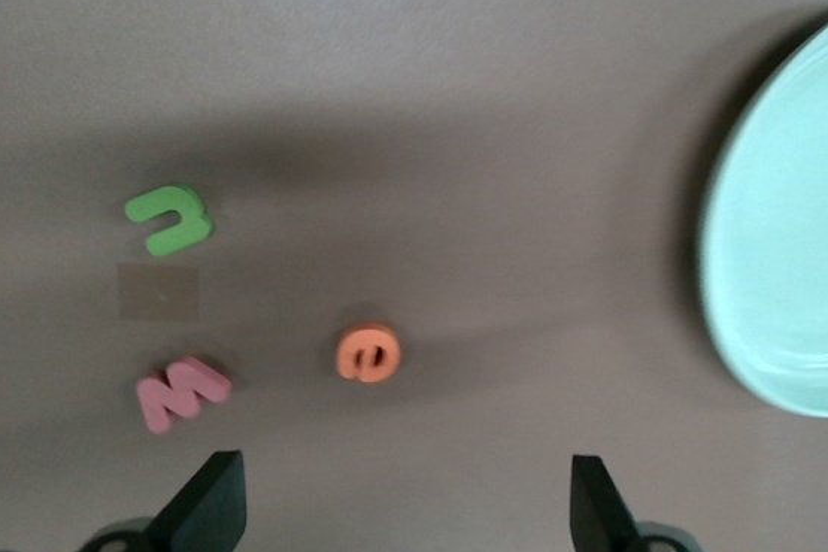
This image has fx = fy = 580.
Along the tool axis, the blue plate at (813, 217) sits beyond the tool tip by 0.108 meters.
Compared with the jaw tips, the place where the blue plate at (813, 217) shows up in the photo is higher.
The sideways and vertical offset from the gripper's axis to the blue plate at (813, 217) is 0.179 meters to the right and 0.066 meters up.
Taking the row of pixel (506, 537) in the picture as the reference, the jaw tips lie above it.
